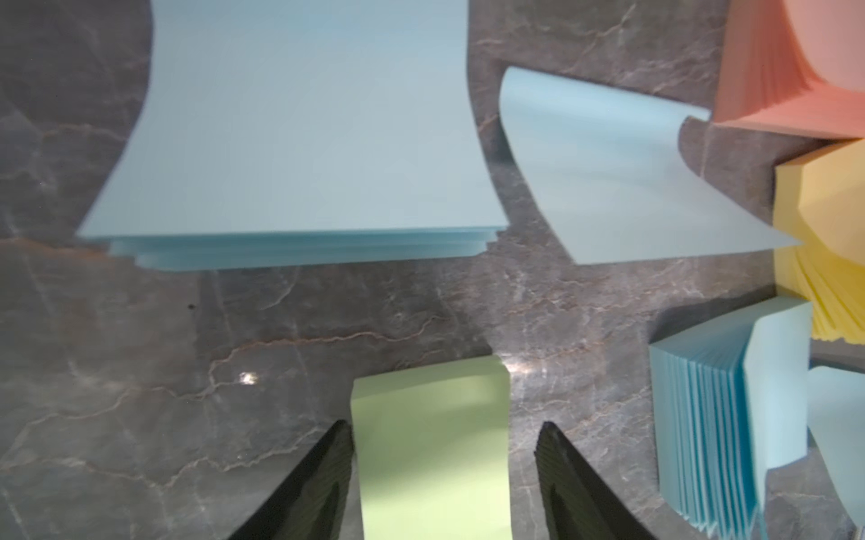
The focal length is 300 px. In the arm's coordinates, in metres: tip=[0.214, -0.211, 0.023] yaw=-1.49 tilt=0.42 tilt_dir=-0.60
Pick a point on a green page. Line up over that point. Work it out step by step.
Green page: pixel (428, 415)
Spot straight below the gripper: (439, 437)
Gap right in the image ~ -0.003 m
Gap up in the image ~ 0.008 m
Image right, in the arm's axes = (cos(yaw), sin(yaw)) = (cos(-1.49), sin(-1.49)) = (0.081, -0.997)
Image up, in the arm's axes = (-sin(yaw), cos(yaw)) = (0.997, 0.081)
Move = gap right * image right + gap up * image up = -0.003 * (0.081, -0.997) + 0.008 * (0.997, 0.081) = (0.008, 0.004) m
Goal = tip + move = (0.214, -0.211) + (0.008, 0.004) = (0.222, -0.207) m
Distance to move = sqrt(0.008**2 + 0.004**2) = 0.009 m
Lined up to begin with (within 0.02 m)? 0.009 < 0.02, so yes
